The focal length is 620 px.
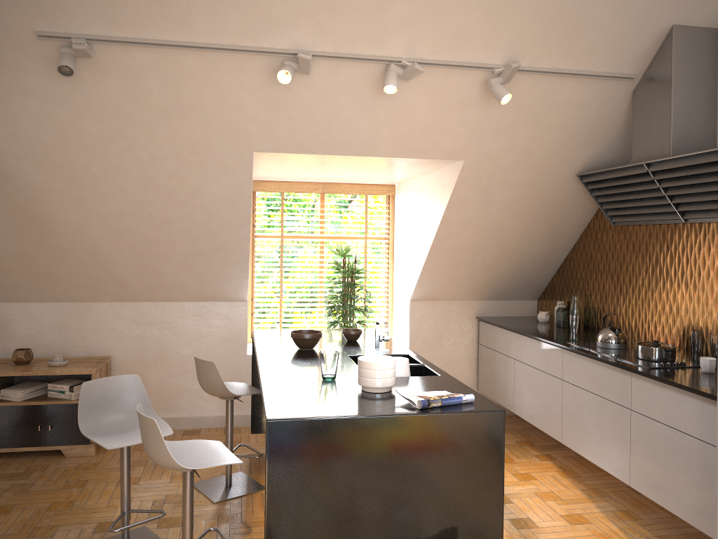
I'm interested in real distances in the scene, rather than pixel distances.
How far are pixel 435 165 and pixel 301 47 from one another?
1.54 metres

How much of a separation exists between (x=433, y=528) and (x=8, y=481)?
306 centimetres

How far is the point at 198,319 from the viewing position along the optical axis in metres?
5.31

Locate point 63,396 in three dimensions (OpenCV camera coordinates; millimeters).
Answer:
(-2193, 1140, 4609)

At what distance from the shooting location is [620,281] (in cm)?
463

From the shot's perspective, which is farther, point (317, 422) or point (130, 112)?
point (130, 112)

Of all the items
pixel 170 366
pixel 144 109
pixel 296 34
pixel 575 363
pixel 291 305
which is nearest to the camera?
pixel 296 34

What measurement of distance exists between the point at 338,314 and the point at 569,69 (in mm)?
2868

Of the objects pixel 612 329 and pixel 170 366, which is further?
pixel 170 366

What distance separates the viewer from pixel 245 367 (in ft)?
17.7

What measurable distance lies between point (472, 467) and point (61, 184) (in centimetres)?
316

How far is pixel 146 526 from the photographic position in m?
3.46

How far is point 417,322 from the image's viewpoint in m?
5.69

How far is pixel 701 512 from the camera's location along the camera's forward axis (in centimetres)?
298

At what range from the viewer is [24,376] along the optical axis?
5003 mm

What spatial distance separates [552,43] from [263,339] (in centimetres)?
269

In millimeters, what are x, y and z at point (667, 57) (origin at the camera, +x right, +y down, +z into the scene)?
(1840, -1102, 3700)

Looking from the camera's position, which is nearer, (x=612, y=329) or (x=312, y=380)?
(x=312, y=380)

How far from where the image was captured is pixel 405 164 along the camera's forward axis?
4.62m

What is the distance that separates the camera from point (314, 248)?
6.18 meters

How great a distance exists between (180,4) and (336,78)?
3.13 ft

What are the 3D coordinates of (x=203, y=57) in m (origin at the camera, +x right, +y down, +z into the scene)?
(-0.87, -1.04, 3.48)

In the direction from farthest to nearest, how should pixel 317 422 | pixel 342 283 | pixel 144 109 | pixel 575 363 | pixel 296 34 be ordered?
1. pixel 342 283
2. pixel 575 363
3. pixel 144 109
4. pixel 296 34
5. pixel 317 422
